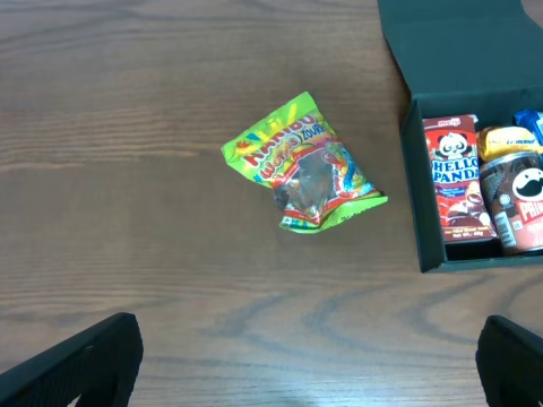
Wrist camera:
[request] How far does pixel x=541, y=346 lie from the point of view of this shot?
[reply] 6.9 cm
[request] How far does pixel x=23, y=226 lie from the point of view of this shot?
[reply] 50.3 cm
[request] How far does pixel x=487, y=357 lie from the point of view of this shot?
[reply] 8.6 cm
[request] How far does pixel x=301, y=17 lie from the point of view of this shot?
[reply] 53.3 cm
[request] How far does pixel x=196, y=166 lie from the point of view of this shot?
[reply] 48.9 cm
[request] How far does pixel x=334, y=32 lie from the point of view of this shot?
[reply] 51.7 cm
[request] Pixel x=493, y=263 to pixel x=334, y=32, how far?
[reply] 37.5 cm
[request] distance camera pixel x=493, y=263
[reply] 33.6 cm
